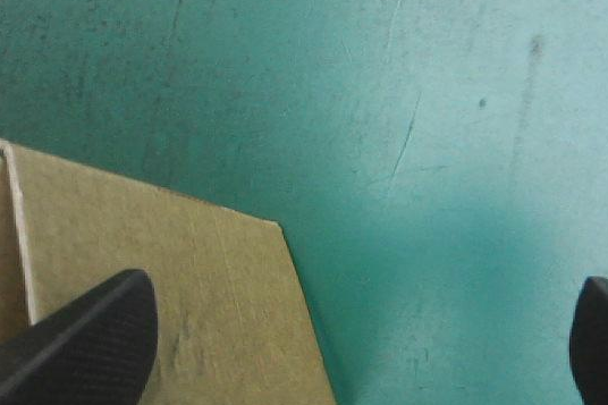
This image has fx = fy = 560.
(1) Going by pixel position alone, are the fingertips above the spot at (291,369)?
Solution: yes
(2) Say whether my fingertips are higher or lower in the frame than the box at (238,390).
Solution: higher
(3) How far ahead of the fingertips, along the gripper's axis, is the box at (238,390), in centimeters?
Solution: 4.1
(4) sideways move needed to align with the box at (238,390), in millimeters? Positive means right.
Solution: -40
